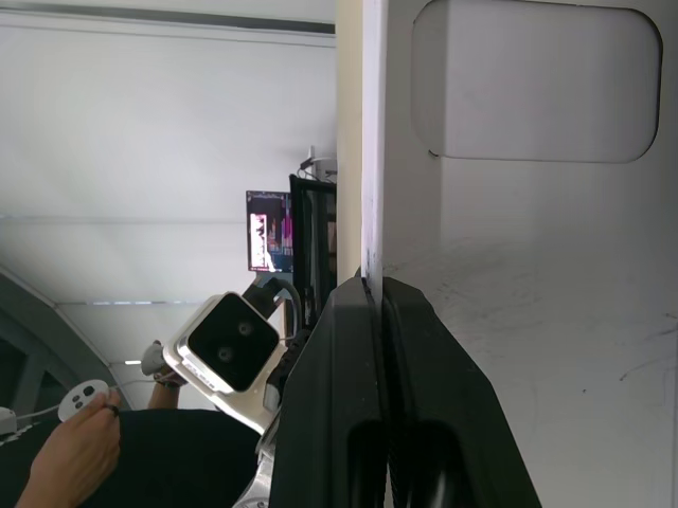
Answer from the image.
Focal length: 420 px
Depth to the spot at pixel [426, 236], please. Give it in millimeters. No need to be exact. Say it as you would aloud. One hundred eleven millimetres
From this vantage point, how far off is the spot at pixel [443, 279] in millimeters? No need to be exact. Say it as you would aloud. One hundred twelve millimetres
Quick one: the spot at pixel [493, 227] or the spot at pixel [372, 366], which is farther out from the camera? The spot at pixel [493, 227]
what is distance between the spot at pixel [566, 79] and the spot at pixel [426, 236]
Give it in millimeters. No need to be exact. Say it as you would aloud. Fifty-eight millimetres
The spot at pixel [636, 32] is how far from the camera in millimeters? No need to be exact. Say it as you would aloud. One hundred fifteen millimetres
How far away from the viewer does the spot at pixel [566, 79] sit in millimeters? No need to be exact. Say it as you would aloud. One hundred thirteen millimetres
